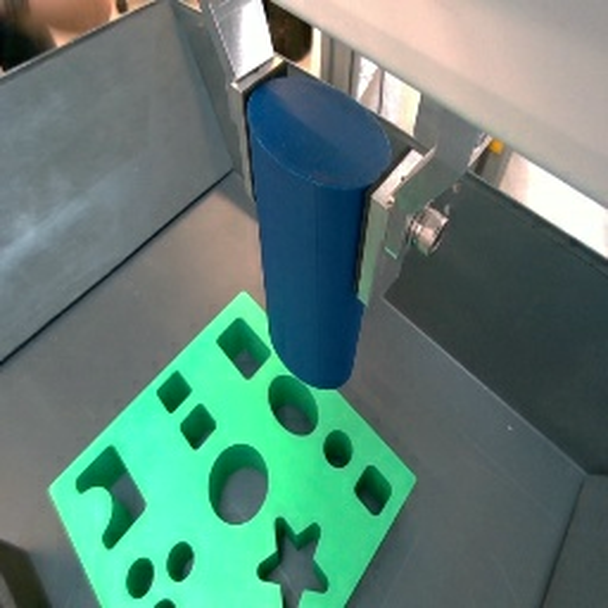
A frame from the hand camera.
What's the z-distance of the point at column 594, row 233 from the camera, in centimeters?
Somewhere near 55.7 centimeters.

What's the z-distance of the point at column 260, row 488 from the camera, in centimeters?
Somewhere near 36.9 centimeters.

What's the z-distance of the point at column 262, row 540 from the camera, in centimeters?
Somewhere near 30.3 centimeters.

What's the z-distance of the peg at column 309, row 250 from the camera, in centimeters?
Somewhere near 13.0 centimeters.

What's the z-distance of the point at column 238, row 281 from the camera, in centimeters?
Somewhere near 49.4 centimeters.

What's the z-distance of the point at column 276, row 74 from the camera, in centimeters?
Somewhere near 14.1 centimeters.

